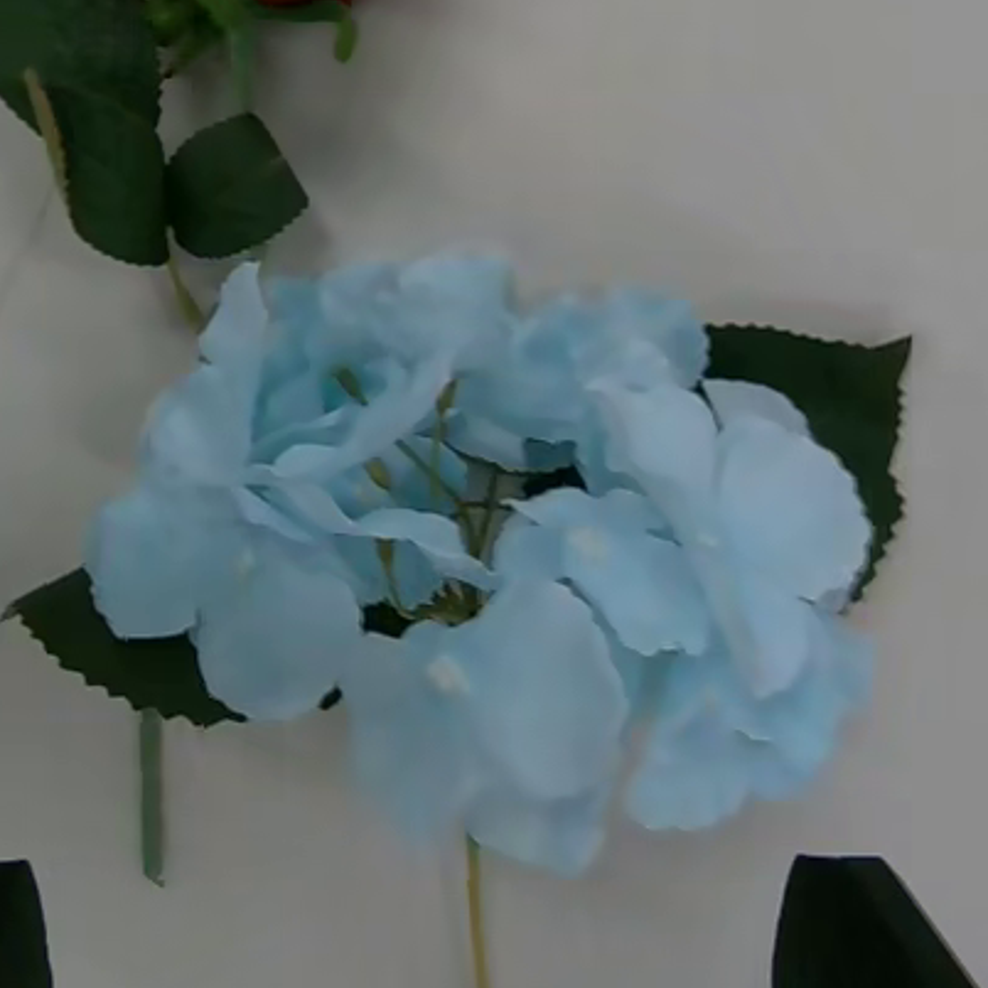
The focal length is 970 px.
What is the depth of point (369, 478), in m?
0.186
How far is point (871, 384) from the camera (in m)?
0.237
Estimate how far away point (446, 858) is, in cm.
27.0
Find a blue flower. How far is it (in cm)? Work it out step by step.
Position in the image: (522, 728)
Edges: (457, 824), (508, 586)
Size in pixels = √((508 − 457)² + (824 − 586)²) = 243 px
Real size ≈ 4.3 cm
Distance from the camera = focal length × real size ÷ size in pixels = 970 × 4.3 ÷ 243 = 17.2 cm
